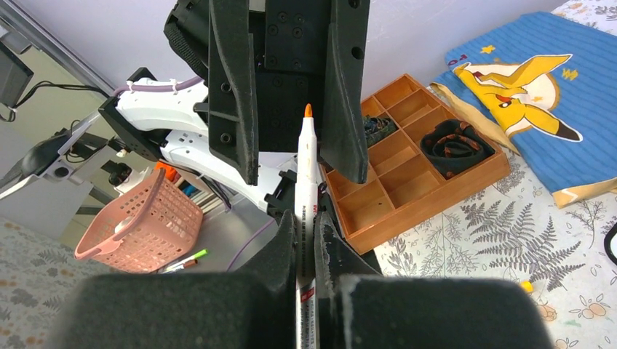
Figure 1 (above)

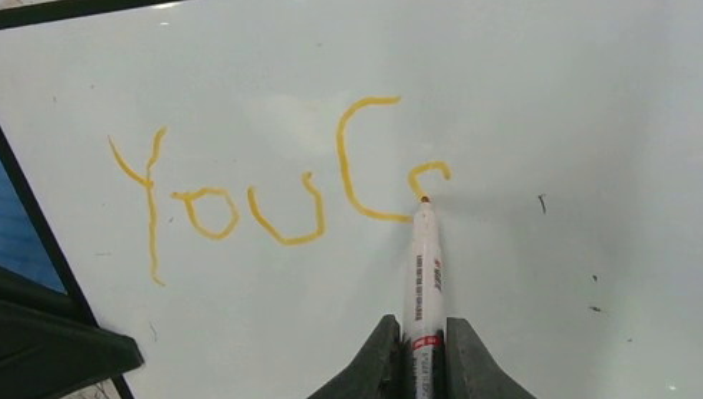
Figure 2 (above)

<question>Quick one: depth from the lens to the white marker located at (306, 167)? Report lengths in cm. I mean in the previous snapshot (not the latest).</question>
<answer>13.5 centimetres.</answer>
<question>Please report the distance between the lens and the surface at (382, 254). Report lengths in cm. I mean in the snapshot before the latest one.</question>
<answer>49.6 centimetres.</answer>
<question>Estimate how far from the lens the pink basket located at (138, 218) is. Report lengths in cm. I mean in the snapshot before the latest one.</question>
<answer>69.3 centimetres.</answer>
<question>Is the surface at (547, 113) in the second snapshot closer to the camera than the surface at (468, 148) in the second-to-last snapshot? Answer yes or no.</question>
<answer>Yes.</answer>
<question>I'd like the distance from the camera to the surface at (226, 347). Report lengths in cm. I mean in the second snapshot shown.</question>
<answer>26.1 centimetres.</answer>
